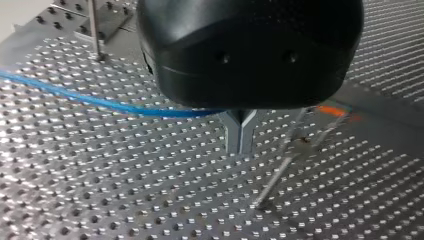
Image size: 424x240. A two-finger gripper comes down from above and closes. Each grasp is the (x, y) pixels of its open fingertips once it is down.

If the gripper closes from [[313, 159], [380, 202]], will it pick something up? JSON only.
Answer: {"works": false, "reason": "finger_hits_object"}

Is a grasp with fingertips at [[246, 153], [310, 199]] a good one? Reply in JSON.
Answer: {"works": false, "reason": "misses"}

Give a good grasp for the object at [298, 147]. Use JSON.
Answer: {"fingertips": [[278, 129], [324, 162]]}

